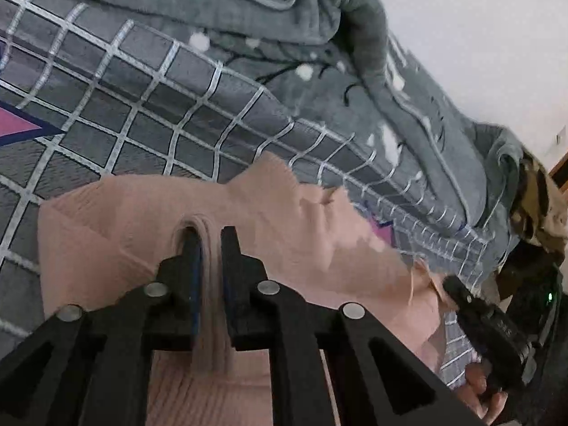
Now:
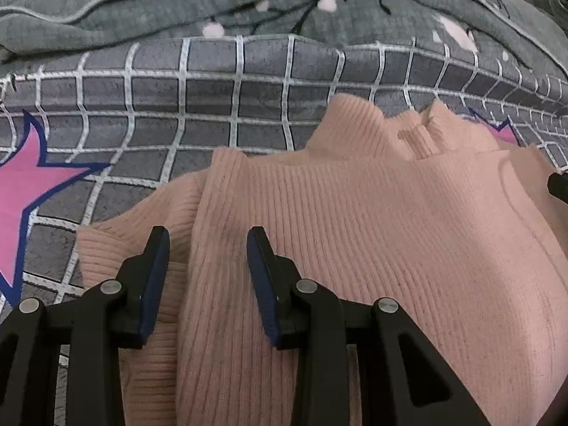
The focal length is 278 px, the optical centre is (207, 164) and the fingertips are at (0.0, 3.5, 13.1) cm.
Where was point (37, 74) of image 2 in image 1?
[23, 0]
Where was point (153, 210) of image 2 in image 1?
[100, 200]
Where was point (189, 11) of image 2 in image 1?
[190, 12]
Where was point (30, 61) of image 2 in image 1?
out of view
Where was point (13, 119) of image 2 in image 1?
out of view
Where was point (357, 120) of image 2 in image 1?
[276, 178]
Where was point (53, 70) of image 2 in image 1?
[42, 7]
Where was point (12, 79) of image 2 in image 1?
out of view
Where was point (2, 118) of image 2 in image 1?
out of view
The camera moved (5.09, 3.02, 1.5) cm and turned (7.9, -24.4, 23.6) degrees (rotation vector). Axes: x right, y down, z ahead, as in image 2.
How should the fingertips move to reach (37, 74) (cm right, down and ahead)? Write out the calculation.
In image 1: (23, 0)
Lens distortion: too large to triangulate
Depth by eye ~ 20.1 cm
Right of the camera ~ -14.9 cm
Down from the camera ~ -7.9 cm
Offset = (right, down, depth) - fingertips = (-14.9, -7.9, 20.1) - (0.0, 3.5, 13.1) = (-14.9, -11.4, 7.0) cm
Would the fingertips close on that exact spot? no
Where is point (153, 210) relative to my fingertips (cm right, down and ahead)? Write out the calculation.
In image 1: (100, 200)
Lens distortion: small
With the camera's turn undone = (100, 200) rotated by (-7.9, 24.4, -23.6) degrees = (249, 252)
Disparity in x = 249 - 153 = 96 px
Pixels from centre = 249 - 207 = 42 px
Depth = (focal length * move right - pixels from centre * move ahead) / disparity = (278 * 5.09 - 42 * 1.5) / 96 = (1415.02 - 63) / 96 = 1352.02 / 96 = 14.1 cm
Right of the camera = (x - centre x) * depth / focal length = (153 - 207) * 14.1 / 278 = -2.7 cm
Down from the camera = (y - centre y) * depth / focal length = (210 - 164) * 14.1 / 278 = 2.3 cm
Offset = (right, down, depth) - fingertips = (-2.7, 2.3, 14.1) - (0.0, 3.5, 13.1) = (-2.7, -1.2, 1.0) cm
Would the fingertips close on that exact spot? maybe
